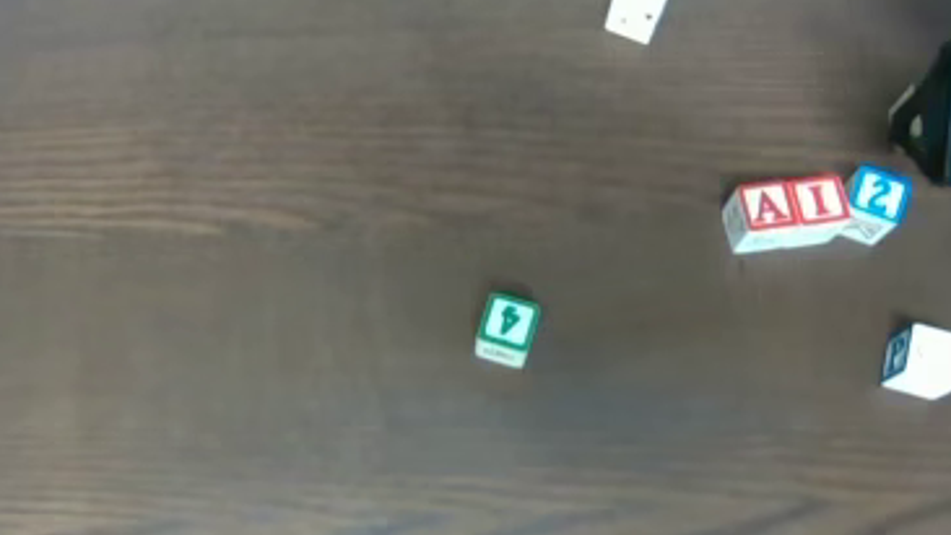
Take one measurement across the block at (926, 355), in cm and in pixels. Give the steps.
True size ≈ 3.7 cm
Edge pixels: (919, 395), (932, 328)
Apparent size = √((932 − 919)² + (395 − 328)²) = 68 px
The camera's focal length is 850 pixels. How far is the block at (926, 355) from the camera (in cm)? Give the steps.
Distance = focal length × true size / apparent size = 850 × 3.7 / 68 = 46.2 cm
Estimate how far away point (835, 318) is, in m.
0.494
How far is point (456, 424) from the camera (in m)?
0.490
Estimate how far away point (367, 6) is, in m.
0.568
